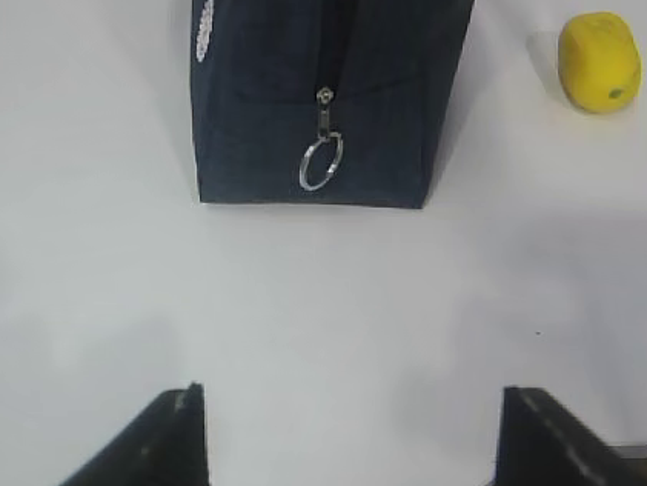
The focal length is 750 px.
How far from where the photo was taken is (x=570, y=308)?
0.400m

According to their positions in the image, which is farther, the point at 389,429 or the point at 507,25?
the point at 507,25

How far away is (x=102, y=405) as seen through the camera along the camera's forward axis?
360mm

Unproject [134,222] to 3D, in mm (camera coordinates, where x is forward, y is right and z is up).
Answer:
(420, -104, 11)

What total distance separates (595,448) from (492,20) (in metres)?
0.477

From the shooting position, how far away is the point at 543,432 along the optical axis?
9.8cm

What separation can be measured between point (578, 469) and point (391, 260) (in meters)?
0.324

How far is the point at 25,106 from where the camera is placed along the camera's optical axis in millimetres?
465

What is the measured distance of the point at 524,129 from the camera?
471mm

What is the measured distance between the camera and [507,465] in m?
0.111

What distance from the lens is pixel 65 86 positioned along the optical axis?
475mm

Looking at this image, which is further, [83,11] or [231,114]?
[83,11]

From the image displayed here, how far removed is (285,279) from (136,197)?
0.328ft

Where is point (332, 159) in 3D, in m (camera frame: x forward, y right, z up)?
(0.379, 0.005, 0.042)

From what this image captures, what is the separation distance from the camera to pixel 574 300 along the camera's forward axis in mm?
403

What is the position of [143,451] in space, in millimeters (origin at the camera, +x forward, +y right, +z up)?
(95, -22, -26)

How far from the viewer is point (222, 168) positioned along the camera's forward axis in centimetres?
39.2

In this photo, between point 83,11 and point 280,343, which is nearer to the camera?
point 280,343

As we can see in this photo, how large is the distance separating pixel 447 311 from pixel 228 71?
0.166 metres

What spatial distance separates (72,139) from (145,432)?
1.258 feet

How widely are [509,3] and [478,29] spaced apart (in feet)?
0.127
